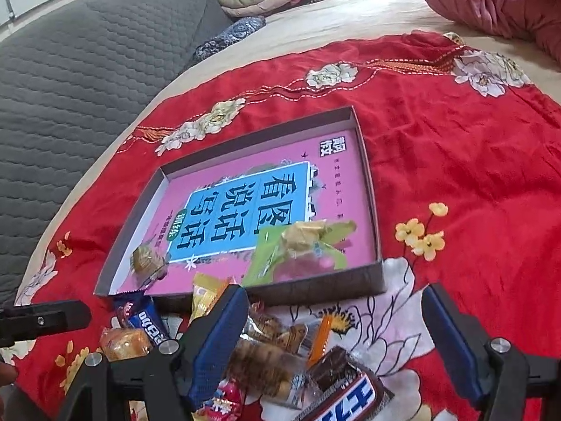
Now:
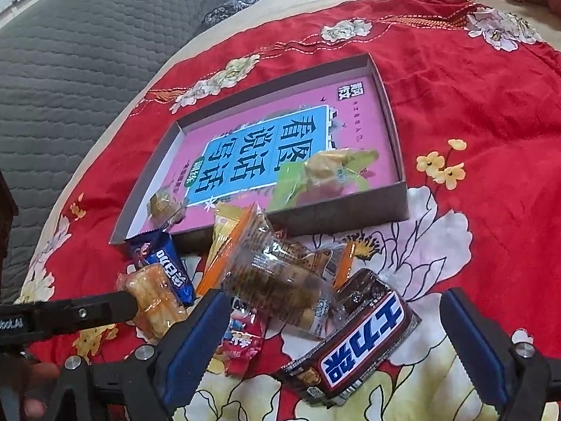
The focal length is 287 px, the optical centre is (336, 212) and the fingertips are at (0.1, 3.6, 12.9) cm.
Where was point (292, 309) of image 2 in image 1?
[268, 383]
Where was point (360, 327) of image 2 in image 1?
[332, 407]
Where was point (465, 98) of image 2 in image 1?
[449, 156]
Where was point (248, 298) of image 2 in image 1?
[227, 369]
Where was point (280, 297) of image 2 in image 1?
[256, 372]
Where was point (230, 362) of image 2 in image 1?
out of view
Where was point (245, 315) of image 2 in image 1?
[225, 384]
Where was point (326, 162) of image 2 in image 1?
[303, 235]
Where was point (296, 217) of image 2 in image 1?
[273, 290]
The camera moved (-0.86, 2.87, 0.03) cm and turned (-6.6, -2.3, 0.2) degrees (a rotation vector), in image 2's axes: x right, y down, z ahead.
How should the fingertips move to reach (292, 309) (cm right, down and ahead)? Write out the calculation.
Match in image 1: (268, 383)
Lens distortion: too large to triangulate
Depth ~ 15.9 cm
Right of the camera ~ -2.6 cm
Down from the camera ~ 5.7 cm
Offset = (right, down, depth) - fingertips = (-2.6, 5.7, 15.9) - (0.1, 3.6, 12.9) = (-2.7, 2.1, 3.0) cm
Is that point where the fingertips would close? no
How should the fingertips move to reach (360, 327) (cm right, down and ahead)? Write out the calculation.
Match in image 1: (332, 407)
Lens distortion: too large to triangulate
Depth ~ 13.3 cm
Right of the camera ~ 1.2 cm
Down from the camera ~ 5.7 cm
Offset = (right, down, depth) - fingertips = (1.2, 5.7, 13.3) - (0.1, 3.6, 12.9) = (1.1, 2.1, 0.4) cm
Is that point where the fingertips would close? no
